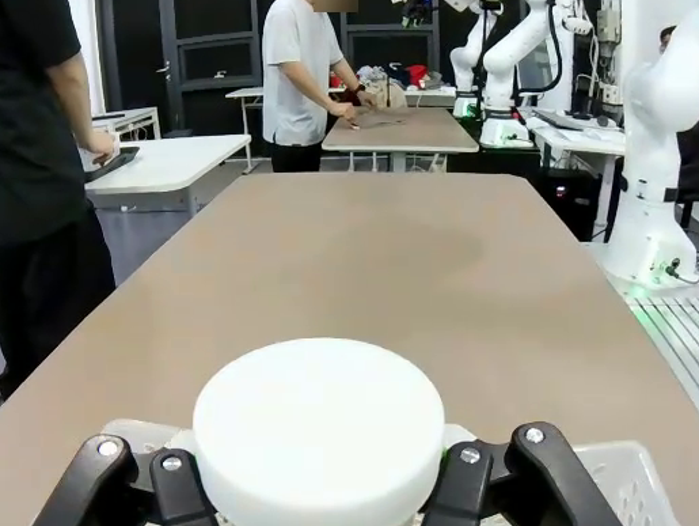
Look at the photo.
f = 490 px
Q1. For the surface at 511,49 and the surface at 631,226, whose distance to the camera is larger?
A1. The surface at 511,49.

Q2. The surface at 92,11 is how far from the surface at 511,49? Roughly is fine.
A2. 4.56m.

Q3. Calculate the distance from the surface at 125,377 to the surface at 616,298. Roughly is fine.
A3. 0.52m.

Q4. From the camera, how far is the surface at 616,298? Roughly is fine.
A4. 0.51m.

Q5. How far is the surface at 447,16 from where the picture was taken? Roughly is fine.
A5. 4.35m.

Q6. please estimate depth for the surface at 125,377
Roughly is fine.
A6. 0.39m.

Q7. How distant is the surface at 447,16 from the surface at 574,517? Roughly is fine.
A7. 5.00m.

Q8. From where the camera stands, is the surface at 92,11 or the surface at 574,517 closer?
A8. The surface at 574,517.

